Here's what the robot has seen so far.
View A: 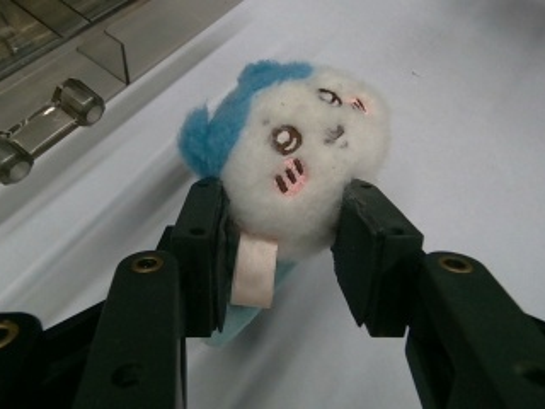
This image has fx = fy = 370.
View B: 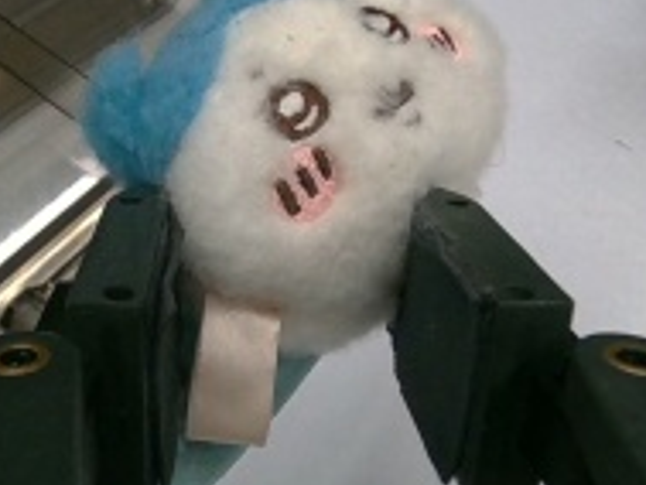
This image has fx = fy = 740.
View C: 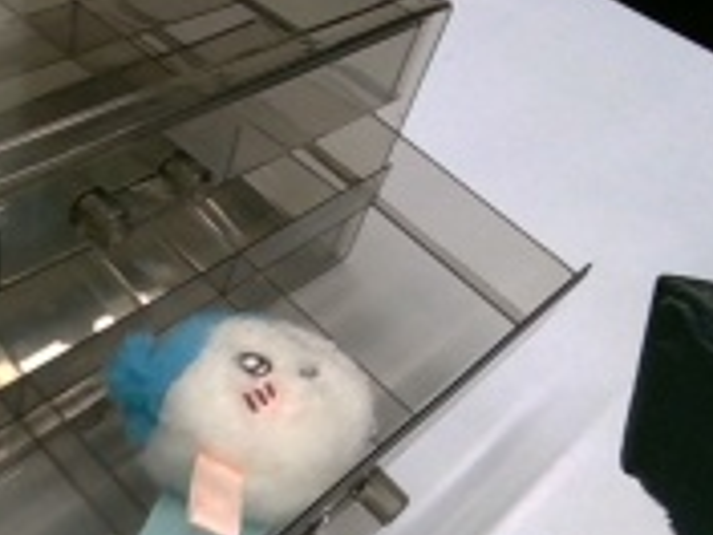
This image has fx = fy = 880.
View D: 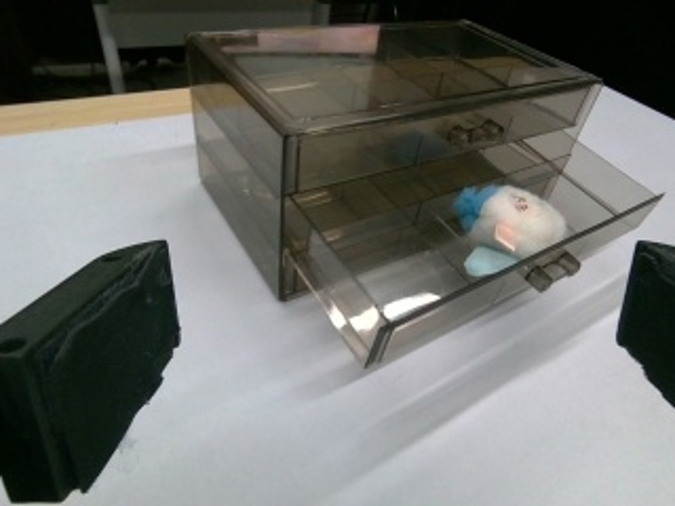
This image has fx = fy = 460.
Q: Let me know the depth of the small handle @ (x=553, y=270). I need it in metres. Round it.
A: 0.23
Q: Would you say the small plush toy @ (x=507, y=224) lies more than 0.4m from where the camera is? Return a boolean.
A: False
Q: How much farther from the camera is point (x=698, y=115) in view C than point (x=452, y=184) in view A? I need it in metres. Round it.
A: 0.32
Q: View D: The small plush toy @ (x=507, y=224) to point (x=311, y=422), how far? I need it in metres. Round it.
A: 0.13
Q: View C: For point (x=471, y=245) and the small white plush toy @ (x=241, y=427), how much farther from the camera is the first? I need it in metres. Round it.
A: 0.11
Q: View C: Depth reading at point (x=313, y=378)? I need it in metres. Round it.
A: 0.19
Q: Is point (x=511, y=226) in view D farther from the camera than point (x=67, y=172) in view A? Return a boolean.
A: True
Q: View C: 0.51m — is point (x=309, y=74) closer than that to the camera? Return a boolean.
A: True
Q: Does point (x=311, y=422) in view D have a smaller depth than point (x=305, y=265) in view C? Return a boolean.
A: True
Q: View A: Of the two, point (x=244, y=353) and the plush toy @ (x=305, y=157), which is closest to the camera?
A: plush toy @ (x=305, y=157)
